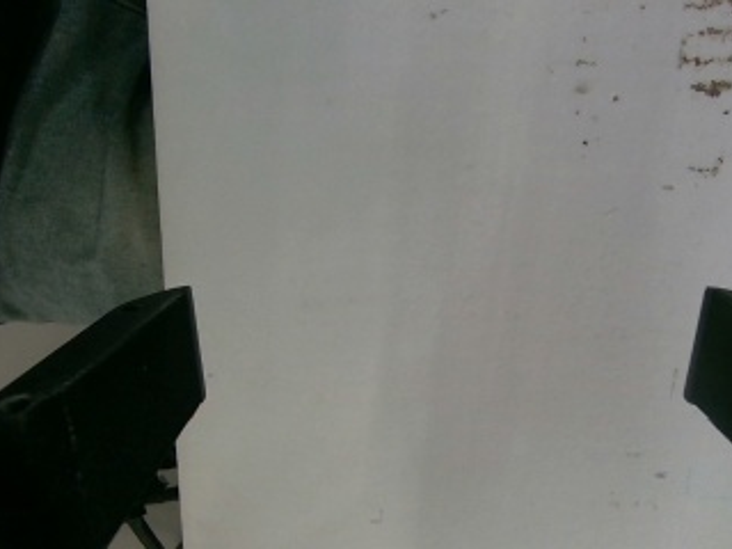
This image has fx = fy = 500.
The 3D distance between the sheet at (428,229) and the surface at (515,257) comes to 4.1 cm.
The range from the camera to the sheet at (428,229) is 22.0 cm.
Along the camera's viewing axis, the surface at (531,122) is 20.7 cm out.
